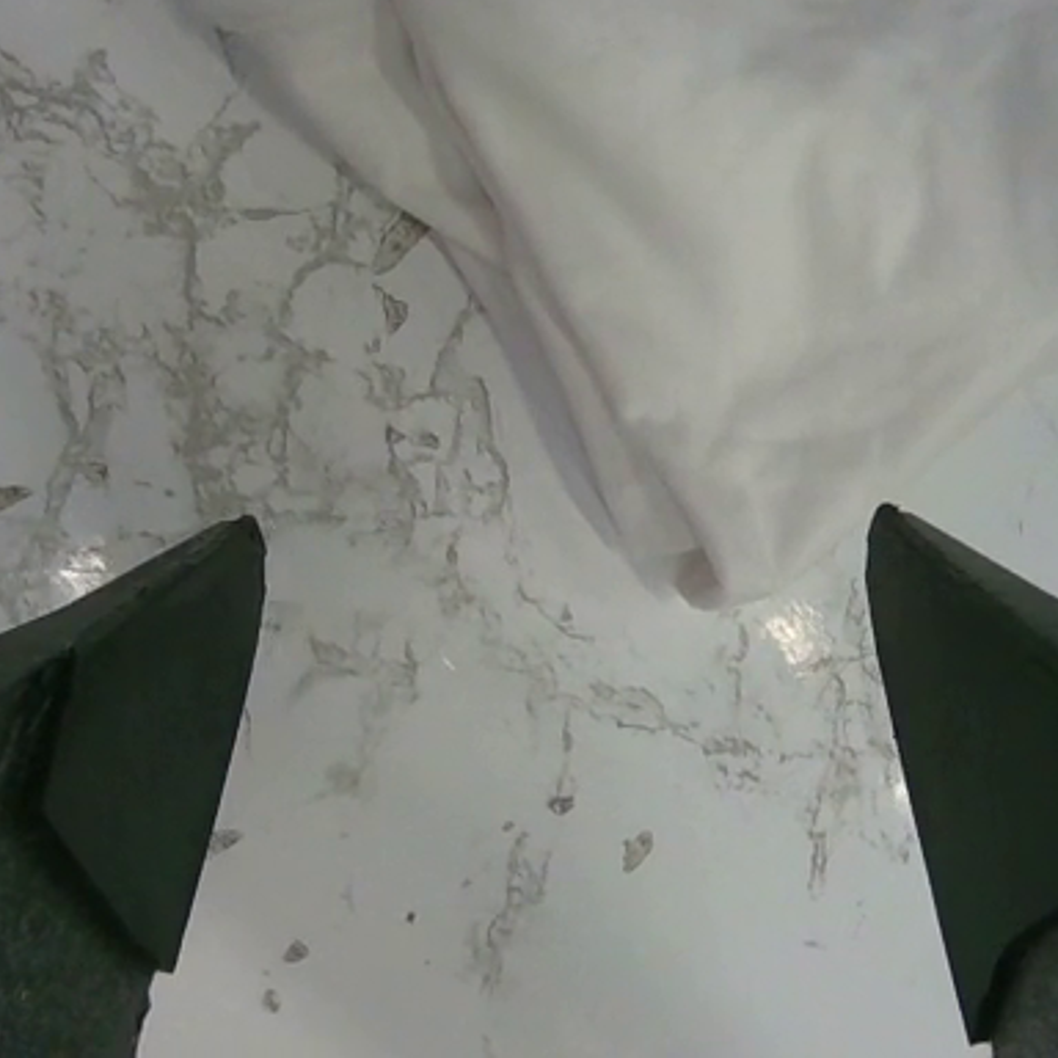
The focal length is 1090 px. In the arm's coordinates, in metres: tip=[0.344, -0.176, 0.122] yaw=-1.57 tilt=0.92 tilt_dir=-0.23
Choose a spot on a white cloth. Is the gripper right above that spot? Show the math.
White cloth: pixel (816, 73)
Going straight down, the gripper lands at: (431, 481)
Gap right in the image ≈ 0.085 m
Gap up in the image ≈ 0.096 m
Image right, in the arm's axes = (cos(yaw), sin(yaw)) = (cos(-1.57), sin(-1.57)) = (0.001, -1.000)
Image up, in the arm's axes = (-sin(yaw), cos(yaw)) = (1.000, 0.001)
Move = gap right · image right + gap up · image up = 0.085 · (0.001, -1.000) + 0.096 · (1.000, 0.001) = (0.096, -0.085) m
New position = tip + move = (0.344, -0.176) + (0.096, -0.085) = (0.440, -0.261) m
Length of the move = √(0.096² + (-0.085)²) = 0.128 m
Lined up (within 0.02 m)? 0.128 ≥ 0.02, so no
